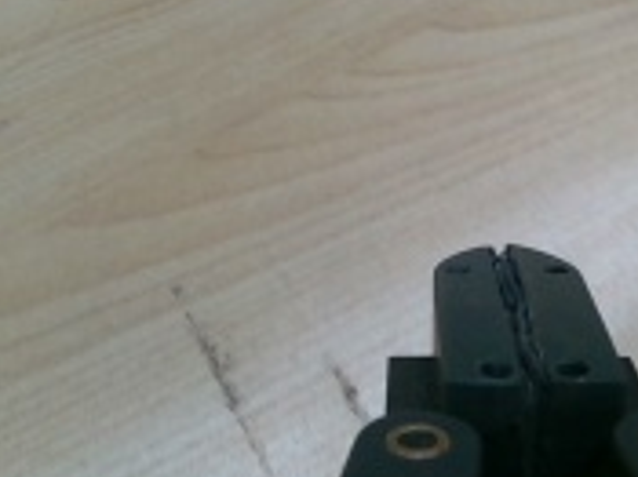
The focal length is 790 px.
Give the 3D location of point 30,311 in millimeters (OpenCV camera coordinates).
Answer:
(-59, 15, 170)

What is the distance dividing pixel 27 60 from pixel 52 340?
2.72 inches

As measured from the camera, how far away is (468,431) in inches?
2.89

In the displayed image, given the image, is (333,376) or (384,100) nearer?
(333,376)

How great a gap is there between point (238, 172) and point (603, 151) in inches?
3.23

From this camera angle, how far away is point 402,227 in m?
0.17

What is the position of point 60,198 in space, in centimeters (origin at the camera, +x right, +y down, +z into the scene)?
(-5.5, -0.9, 18.0)

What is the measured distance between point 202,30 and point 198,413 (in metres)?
0.09

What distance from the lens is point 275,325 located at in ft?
0.54

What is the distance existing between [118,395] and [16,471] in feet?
0.08

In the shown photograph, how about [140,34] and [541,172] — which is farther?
[140,34]

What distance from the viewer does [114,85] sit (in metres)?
0.19

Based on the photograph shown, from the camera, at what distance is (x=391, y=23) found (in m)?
0.19

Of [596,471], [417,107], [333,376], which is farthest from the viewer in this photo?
[417,107]

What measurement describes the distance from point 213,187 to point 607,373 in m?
0.12

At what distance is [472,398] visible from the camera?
78mm

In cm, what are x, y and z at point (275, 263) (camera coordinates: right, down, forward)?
(-0.9, 0.6, 17.0)

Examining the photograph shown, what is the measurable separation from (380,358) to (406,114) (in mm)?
57

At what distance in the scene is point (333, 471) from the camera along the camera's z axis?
0.15 meters

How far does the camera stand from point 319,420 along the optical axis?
156 mm

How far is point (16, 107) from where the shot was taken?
0.19 meters

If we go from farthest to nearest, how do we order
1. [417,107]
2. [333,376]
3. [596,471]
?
[417,107], [333,376], [596,471]

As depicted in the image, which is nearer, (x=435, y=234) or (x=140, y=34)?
(x=435, y=234)
